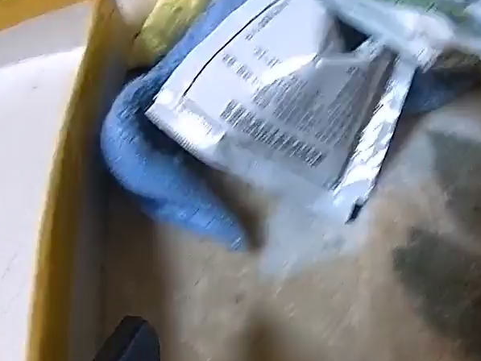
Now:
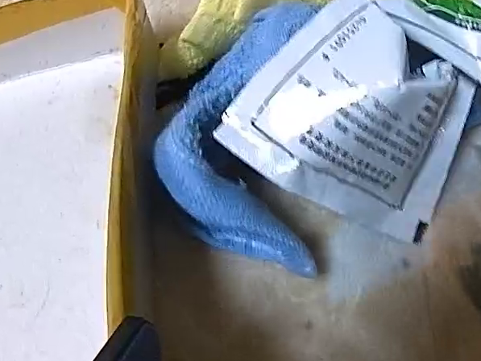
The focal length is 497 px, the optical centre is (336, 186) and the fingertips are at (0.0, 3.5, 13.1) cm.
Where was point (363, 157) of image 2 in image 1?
[287, 134]
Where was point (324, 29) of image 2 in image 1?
[254, 10]
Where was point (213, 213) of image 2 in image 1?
[144, 186]
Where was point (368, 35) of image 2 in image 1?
[292, 13]
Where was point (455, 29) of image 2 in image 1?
[389, 8]
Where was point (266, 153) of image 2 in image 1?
[193, 129]
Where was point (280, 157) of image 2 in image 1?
[207, 133]
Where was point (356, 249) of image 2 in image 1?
[289, 227]
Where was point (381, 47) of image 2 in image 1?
[304, 25]
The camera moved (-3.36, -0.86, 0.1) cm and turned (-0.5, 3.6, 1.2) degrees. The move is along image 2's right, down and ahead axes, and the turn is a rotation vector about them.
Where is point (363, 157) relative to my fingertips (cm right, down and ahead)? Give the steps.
Match in image 1: (287, 134)
Lens distortion: small
Without the rotation = (287, 134) rotated by (0.5, -3.6, -1.2) degrees = (254, 131)
Parallax in x = 254 - 363 = -109 px
Pixels from centre = 254 - 336 = -82 px
Depth = (focal length * move right - pixels from centre * move ahead) / parallax = (497 * (-3.36) - (-82) * 0.1) / (-109) = (-1669.92 - (-8.2)) / (-109) = -1661.72 / (-109) = 15.2 cm
Right of the camera = (x - centre x) * depth / focal length = (363 - 336) * 15.2 / 497 = 0.8 cm
Down from the camera = (y - centre y) * depth / focal length = (157 - 186) * 15.2 / 497 = -0.9 cm
Offset = (right, down, depth) - fingertips = (0.8, -0.9, 15.2) - (0.0, 3.5, 13.1) = (0.8, -4.4, 2.1) cm
Between the fingers? no
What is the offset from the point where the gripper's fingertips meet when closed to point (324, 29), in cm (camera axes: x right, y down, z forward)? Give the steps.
Match in image 1: (254, 10)
Lens distortion: large, but it mostly cancels out here
Without the rotation = (254, 10) rotated by (0.5, -3.6, -1.2) degrees = (217, 5)
Parallax in x = 217 - 324 = -107 px
Pixels from centre = 217 - 336 = -119 px
Depth = (focal length * move right - pixels from centre * move ahead) / parallax = (497 * (-3.36) - (-119) * 0.1) / (-107) = (-1669.92 - (-11.9)) / (-107) = -1658.02 / (-107) = 15.5 cm
Right of the camera ~ -0.4 cm
Down from the camera ~ -5.1 cm
Offset = (right, down, depth) - fingertips = (-0.4, -5.1, 15.5) - (0.0, 3.5, 13.1) = (-0.4, -8.6, 2.4) cm
Between the fingers? no
